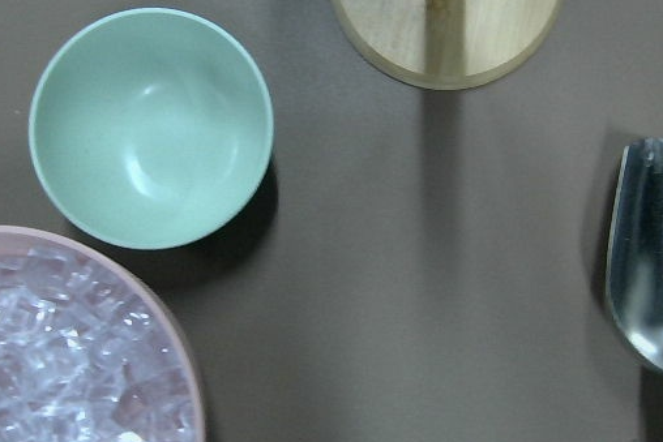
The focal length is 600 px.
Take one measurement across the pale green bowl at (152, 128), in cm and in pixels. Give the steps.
Physical size ≈ 13.4 cm
Edges: (29, 128), (272, 128)
Size in pixels = 272 - 29 = 243 px
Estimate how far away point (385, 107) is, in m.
0.388
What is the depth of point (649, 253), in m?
0.353
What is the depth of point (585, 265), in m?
0.376
